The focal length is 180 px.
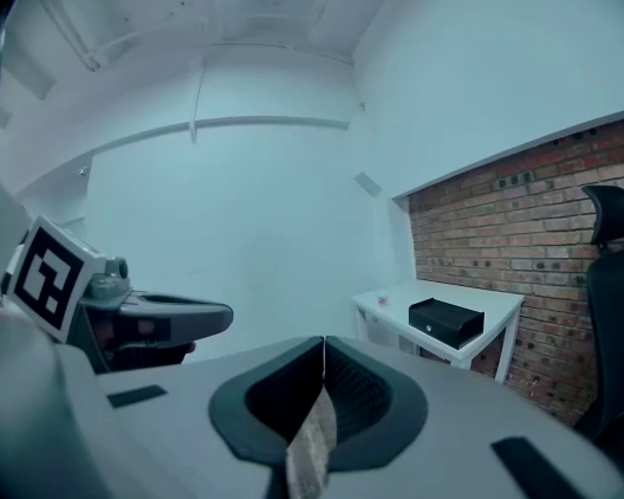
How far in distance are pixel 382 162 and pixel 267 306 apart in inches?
53.44

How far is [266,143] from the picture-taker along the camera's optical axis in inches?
46.99

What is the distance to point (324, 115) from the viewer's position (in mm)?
1244

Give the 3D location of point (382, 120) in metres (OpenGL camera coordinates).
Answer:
(0.518, 1.001, -1.131)

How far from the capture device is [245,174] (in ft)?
3.781

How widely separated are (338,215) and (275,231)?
46.8 centimetres

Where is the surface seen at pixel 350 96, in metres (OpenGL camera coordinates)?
(0.317, 1.392, -1.305)

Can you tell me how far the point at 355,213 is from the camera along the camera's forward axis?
52.27 inches

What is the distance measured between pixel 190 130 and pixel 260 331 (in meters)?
1.499

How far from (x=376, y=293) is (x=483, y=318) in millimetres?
697

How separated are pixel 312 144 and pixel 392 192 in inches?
28.09

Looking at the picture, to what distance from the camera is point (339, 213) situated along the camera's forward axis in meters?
1.298

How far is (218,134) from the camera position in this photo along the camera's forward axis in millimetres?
1113

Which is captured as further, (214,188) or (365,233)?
(365,233)

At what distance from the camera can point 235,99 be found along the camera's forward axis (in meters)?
1.086

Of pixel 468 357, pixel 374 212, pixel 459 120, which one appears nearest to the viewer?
pixel 468 357

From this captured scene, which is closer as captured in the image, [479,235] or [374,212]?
[479,235]

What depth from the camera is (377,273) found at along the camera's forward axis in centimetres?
134.7

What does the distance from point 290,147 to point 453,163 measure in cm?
107.8

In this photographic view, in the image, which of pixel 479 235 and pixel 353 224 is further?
pixel 353 224

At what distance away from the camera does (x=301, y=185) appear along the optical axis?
124.0 centimetres

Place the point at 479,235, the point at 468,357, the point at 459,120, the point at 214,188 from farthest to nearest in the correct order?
the point at 214,188, the point at 479,235, the point at 459,120, the point at 468,357

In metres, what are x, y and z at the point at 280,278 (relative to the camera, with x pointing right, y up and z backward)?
(-0.210, -0.192, -1.178)
